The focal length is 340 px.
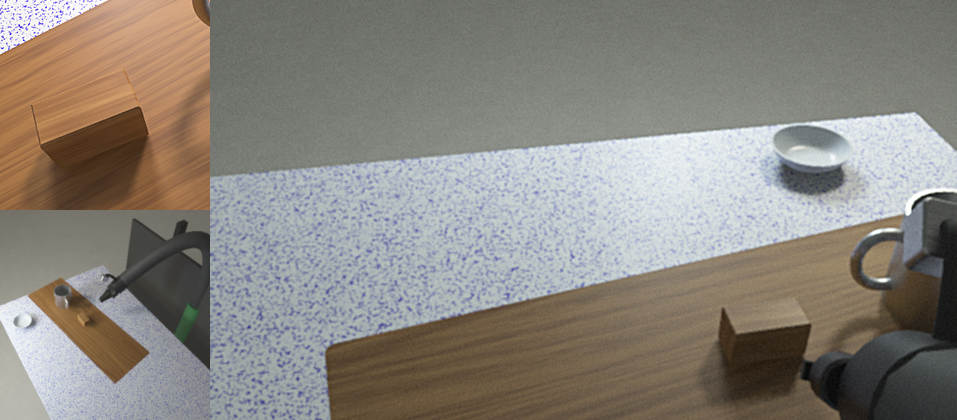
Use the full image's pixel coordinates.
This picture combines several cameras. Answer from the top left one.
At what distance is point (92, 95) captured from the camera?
19.8cm

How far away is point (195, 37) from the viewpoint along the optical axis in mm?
247

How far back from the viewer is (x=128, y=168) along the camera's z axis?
0.204m

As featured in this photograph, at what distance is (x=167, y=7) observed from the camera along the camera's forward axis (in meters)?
0.270

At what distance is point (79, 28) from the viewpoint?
0.281 metres

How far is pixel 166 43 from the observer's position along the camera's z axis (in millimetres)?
250
